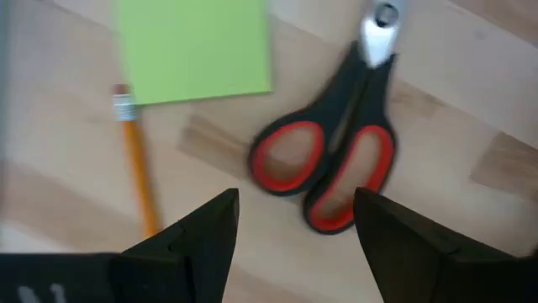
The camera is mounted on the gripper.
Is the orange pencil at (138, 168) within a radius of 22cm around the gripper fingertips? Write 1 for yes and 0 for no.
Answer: 1
